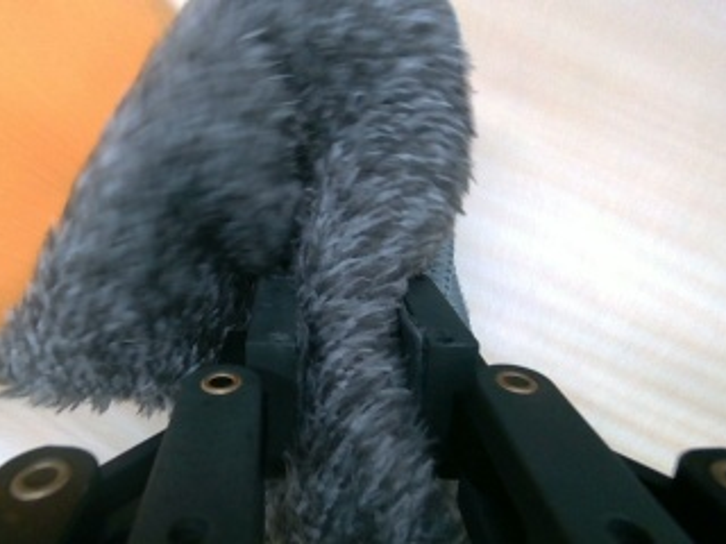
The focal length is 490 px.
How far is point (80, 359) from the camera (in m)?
0.10
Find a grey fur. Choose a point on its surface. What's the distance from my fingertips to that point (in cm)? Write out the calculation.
Where the fingertips would meet: pixel (337, 309), depth: about 11.2 cm
Grey fur: pixel (307, 168), depth: about 9.8 cm
Forward = object depth - fingertip depth = 9.8 - 11.2 = -1.4 cm
Right of the fingertips: about -0.7 cm
Down from the fingertips: about -2.9 cm
Distance = sqrt(forward^2 + right^2 + down^2) = sqrt((-1.4)^2 + (-0.7)^2 + (-2.9)^2) = 3.3 cm
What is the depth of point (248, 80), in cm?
9.0
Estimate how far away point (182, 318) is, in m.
0.11
